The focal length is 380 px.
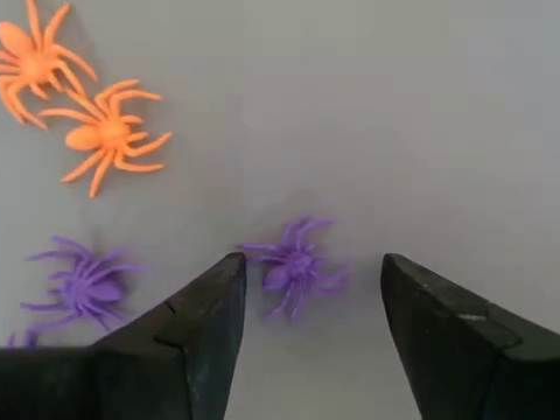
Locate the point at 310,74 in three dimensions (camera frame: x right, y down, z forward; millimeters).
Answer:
(9, -37, 104)

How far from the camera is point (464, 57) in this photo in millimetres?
106

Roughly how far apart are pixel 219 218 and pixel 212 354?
47mm

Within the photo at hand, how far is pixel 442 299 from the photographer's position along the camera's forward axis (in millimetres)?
74

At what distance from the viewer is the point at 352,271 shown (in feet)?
0.360

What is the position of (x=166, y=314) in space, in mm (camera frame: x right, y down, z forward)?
(-20, 19, 67)

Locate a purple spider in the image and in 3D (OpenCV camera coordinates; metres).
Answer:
(293, 272), at (0.004, 0.018, 0.108)

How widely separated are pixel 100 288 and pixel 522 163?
4.94 inches

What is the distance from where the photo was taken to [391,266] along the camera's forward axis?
0.097 meters

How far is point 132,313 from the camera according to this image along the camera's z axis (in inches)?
4.25

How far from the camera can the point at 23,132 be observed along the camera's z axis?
102 millimetres

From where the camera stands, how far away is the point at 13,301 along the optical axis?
10.6 centimetres

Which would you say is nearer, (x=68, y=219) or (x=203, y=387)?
(x=203, y=387)

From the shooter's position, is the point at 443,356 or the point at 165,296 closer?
the point at 443,356

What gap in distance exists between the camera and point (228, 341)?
0.252 ft
